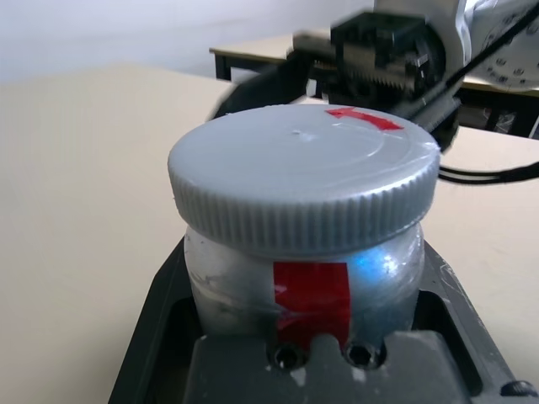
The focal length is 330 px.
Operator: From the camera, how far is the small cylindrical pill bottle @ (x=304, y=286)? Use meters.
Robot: 0.065 meters
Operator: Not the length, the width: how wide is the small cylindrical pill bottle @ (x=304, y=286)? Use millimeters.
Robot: 57 millimeters
